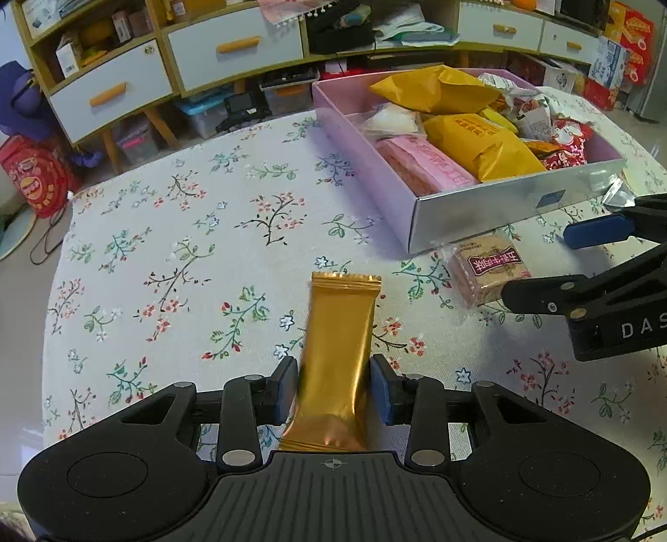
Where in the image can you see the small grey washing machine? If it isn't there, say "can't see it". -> can't see it
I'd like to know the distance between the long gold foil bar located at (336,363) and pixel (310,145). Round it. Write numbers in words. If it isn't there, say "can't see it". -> twenty-two centimetres
